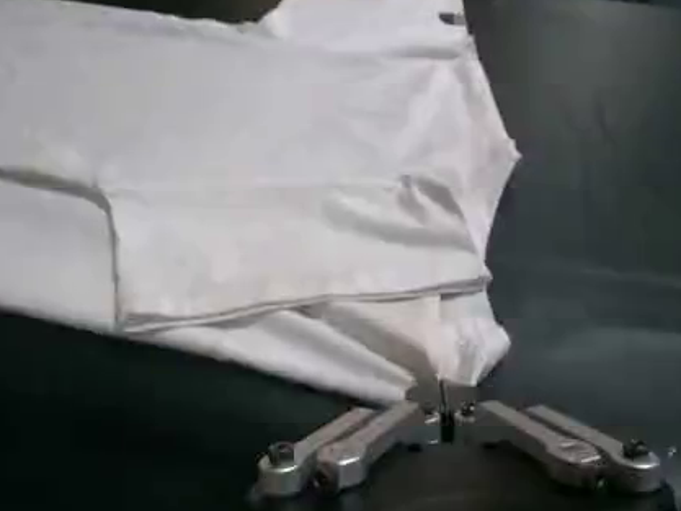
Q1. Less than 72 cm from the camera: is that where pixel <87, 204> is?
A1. yes

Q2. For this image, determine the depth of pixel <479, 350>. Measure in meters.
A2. 0.241 m.

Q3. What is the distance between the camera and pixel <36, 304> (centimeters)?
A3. 28.3 cm or so.

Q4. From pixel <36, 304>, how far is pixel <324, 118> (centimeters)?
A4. It comes to 21.8 cm.

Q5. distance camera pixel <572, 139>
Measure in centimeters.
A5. Roughly 38.5 cm from the viewpoint.

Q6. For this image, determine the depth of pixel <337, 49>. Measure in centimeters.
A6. That's 47.7 cm.

